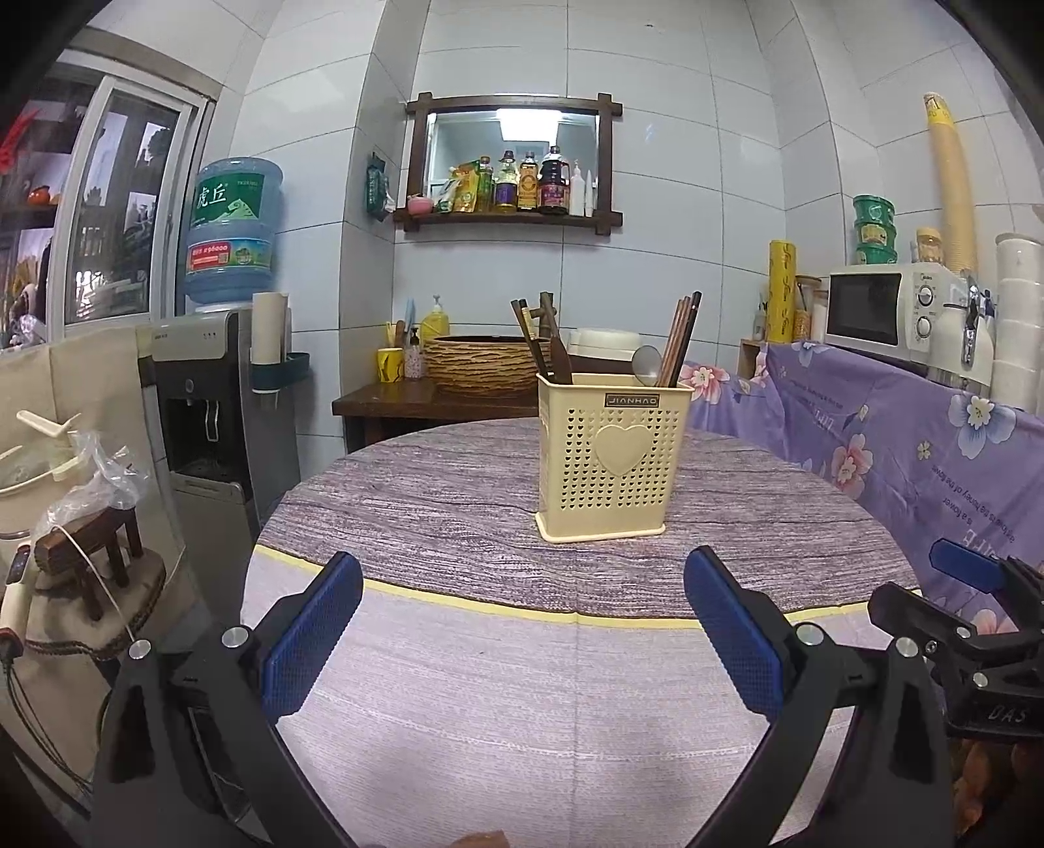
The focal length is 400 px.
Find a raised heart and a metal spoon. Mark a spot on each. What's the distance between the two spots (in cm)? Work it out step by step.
Raised heart: at (612, 457), depth ≈ 35.8 cm
Metal spoon: at (646, 366), depth ≈ 39.7 cm
Difference in the image plane ≈ 10.4 cm
Depth difference = 39.7 - 35.8 = 3.9 cm
Total distance = √(difference in the image plane² + depth difference²) = √(10.4² + 3.9²) = 11.1 cm
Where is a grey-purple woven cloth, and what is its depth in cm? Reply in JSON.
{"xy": [457, 685], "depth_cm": 21.1}
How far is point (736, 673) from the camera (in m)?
0.071
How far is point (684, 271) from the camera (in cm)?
125.9
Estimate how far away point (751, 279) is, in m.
1.248
